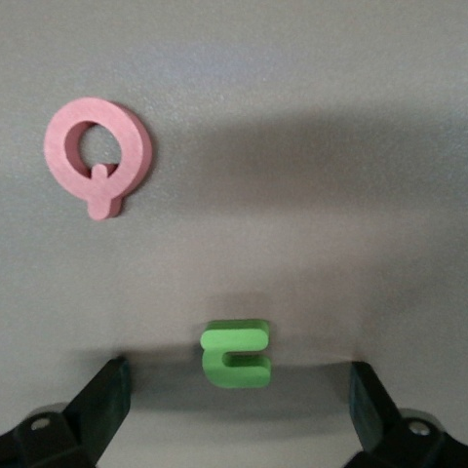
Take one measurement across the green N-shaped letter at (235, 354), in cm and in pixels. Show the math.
Physical span ≈ 2.4 cm
Edge pixels: (235, 320), (235, 387)
Apparent span = 387 − 320 = 67 px
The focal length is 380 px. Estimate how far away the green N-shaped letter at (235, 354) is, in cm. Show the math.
Distance = focal length × physical span ÷ apparent span = 380 × 2.4 ÷ 67 = 13.6 cm
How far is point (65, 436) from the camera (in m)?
0.100
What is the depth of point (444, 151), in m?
0.125
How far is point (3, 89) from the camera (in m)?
0.125
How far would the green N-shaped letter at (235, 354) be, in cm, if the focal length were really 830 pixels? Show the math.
Distance = focal length × physical span ÷ apparent span = 830 × 2.4 ÷ 67 = 29.7 cm
